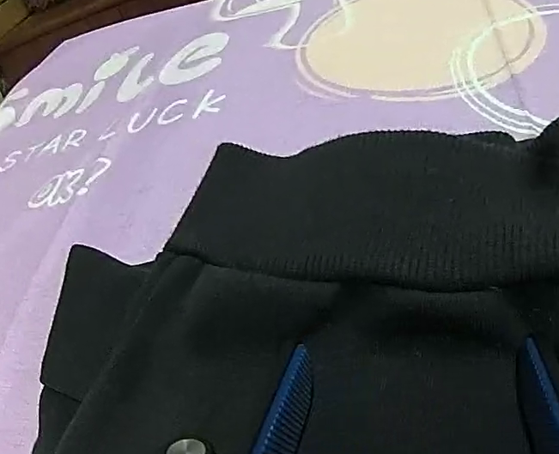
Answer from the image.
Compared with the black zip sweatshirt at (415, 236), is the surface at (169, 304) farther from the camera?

yes

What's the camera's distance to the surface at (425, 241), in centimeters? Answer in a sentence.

The depth of the surface at (425, 241) is 12.0 cm.

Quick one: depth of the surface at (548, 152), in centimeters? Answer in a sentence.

The depth of the surface at (548, 152) is 13.1 cm.

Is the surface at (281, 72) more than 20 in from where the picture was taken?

no

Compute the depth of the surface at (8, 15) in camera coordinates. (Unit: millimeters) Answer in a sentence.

Seen from the camera, the surface at (8, 15) lies at a depth of 1109 mm.

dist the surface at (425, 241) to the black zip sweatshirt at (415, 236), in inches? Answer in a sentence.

Taking depth into account, the surface at (425, 241) and the black zip sweatshirt at (415, 236) are 0.1 in apart.

